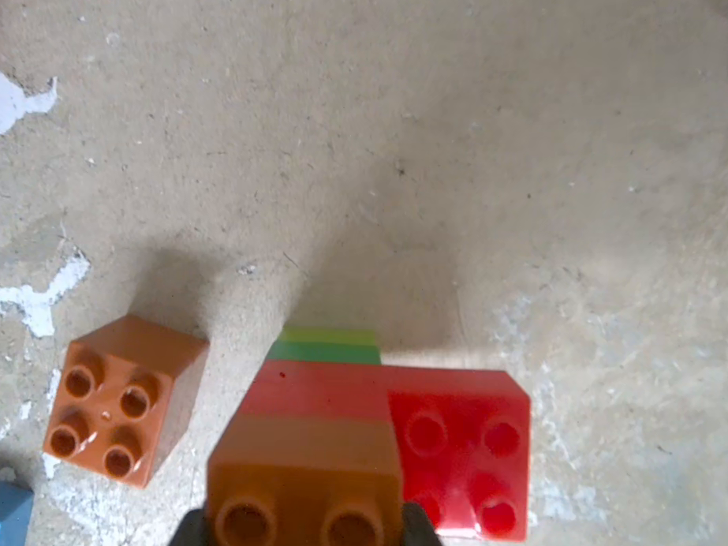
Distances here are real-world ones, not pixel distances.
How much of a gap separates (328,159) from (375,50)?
0.036 m

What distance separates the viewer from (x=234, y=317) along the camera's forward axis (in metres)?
0.180

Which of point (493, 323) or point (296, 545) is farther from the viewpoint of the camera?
point (493, 323)

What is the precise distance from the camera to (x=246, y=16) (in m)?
0.169

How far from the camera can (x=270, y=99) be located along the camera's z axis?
173 millimetres

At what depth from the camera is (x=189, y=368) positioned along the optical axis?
15.8 cm

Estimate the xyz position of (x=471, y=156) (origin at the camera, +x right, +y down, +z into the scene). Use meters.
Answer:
(0.034, -0.036, 0.177)

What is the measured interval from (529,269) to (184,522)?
0.432 feet

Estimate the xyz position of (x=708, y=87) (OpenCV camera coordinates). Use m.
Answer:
(0.105, -0.055, 0.178)

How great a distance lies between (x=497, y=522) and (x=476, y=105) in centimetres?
11.3

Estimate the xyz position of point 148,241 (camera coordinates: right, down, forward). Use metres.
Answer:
(-0.075, -0.010, 0.176)

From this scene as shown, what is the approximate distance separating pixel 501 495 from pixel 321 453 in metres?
0.059

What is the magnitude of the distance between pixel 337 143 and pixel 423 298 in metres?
0.056

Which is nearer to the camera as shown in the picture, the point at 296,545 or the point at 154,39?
the point at 296,545

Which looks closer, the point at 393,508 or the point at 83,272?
the point at 393,508

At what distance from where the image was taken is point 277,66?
0.563 ft

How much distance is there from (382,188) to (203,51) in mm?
74

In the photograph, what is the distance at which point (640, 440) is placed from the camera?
189mm

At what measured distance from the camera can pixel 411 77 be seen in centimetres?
17.4

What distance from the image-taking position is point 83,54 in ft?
0.552

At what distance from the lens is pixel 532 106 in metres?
0.176
